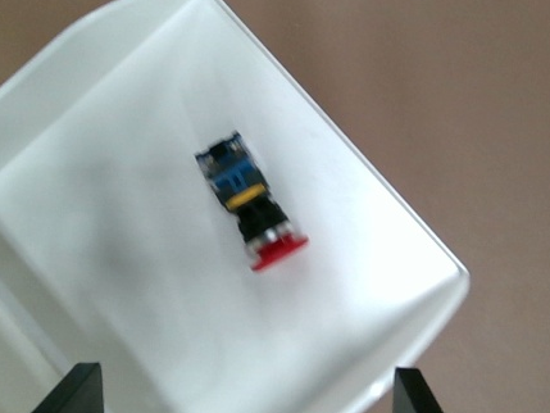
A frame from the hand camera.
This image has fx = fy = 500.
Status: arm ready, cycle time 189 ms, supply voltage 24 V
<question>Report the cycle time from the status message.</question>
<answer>189 ms</answer>
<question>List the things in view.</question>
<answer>White bin, red-capped component, brown surface, two dark gripper fingers</answer>
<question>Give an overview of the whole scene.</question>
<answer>A white bin with rounded corners sits on a plain brown surface, and a single multicolored component with a red cap lies inside it. Two dark gripper fingers show at the bottom edge of the view. The image is somewhat blurry.</answer>
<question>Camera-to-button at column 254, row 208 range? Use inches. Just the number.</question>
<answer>11.1</answer>
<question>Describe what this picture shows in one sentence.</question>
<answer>A small component with a red cap and black, yellow and blue parts lies in a white bin on a brown surface.</answer>
